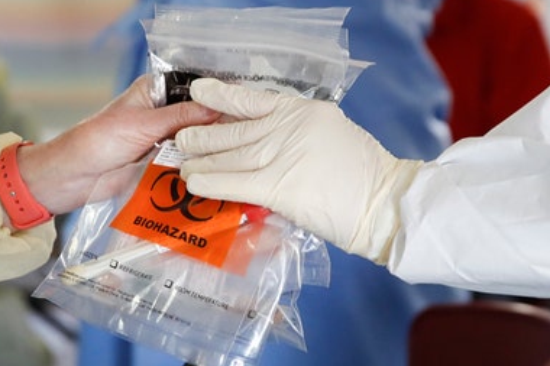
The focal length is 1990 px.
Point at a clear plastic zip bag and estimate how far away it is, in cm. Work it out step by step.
Position in the image: (200, 239)
Edges: (159, 349), (272, 7)
Size in pixels = √((272 − 159)² + (349 − 7)²) = 360 px
Real size ≈ 23.0 cm
Distance = focal length × real size / size in pixels = 1990 × 23.0 / 360 = 127.1 cm
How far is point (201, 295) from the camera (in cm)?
125.7
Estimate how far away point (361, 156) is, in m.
1.251
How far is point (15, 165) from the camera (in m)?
1.355
